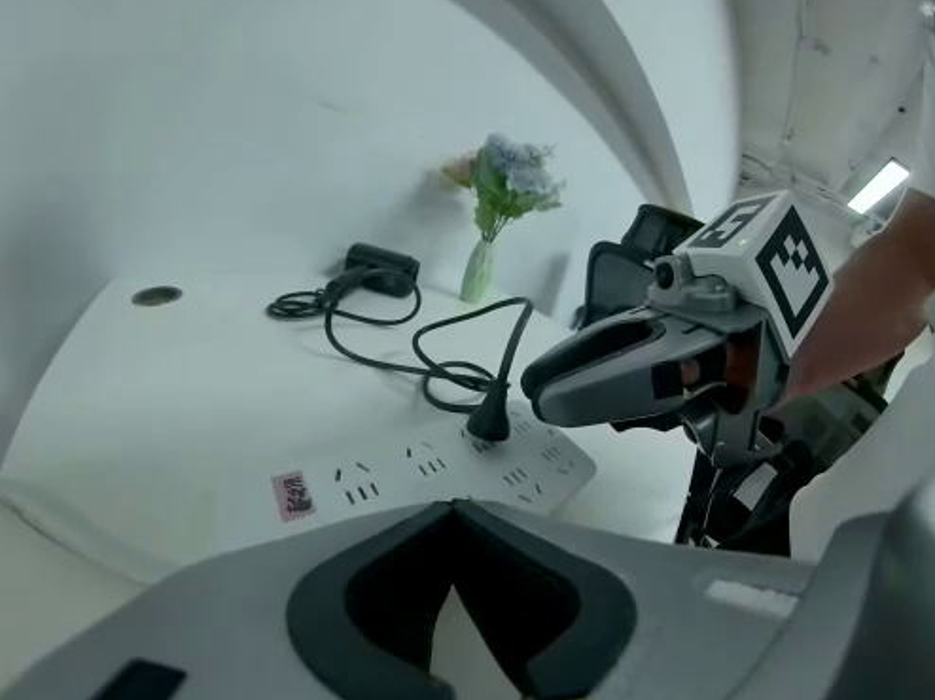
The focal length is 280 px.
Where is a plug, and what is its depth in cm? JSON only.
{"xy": [489, 419], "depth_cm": 17.4}
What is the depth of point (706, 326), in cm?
12.3
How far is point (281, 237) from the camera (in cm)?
42.4
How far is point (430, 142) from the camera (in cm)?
49.6
